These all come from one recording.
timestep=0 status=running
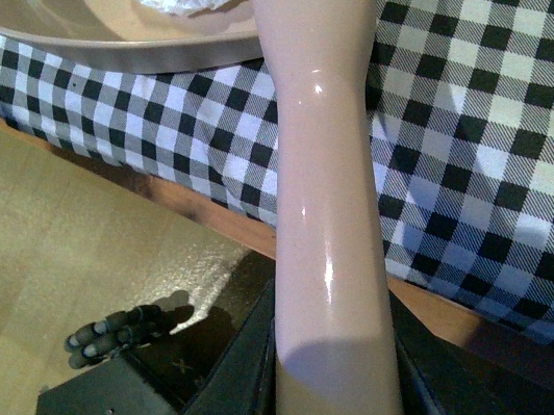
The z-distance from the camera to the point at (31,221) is 82.0 centimeters.
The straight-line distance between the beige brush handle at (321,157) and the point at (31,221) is 88.1 centimeters.
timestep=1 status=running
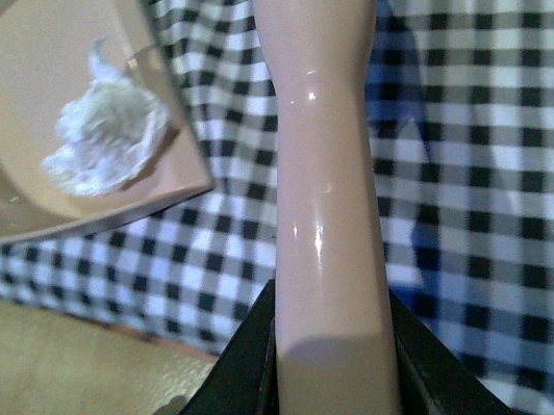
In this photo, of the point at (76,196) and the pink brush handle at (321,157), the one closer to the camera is the pink brush handle at (321,157).
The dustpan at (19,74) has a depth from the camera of 26.2 centimeters.
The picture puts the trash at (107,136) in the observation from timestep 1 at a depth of 22.0 centimeters.
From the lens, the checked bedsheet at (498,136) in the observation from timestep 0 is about 16.0 centimeters away.
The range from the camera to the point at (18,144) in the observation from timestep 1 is 24.7 centimeters.
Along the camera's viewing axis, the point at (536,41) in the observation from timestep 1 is 19.3 centimeters out.
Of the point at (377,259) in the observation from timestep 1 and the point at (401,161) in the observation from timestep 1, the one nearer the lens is the point at (377,259) in the observation from timestep 1.
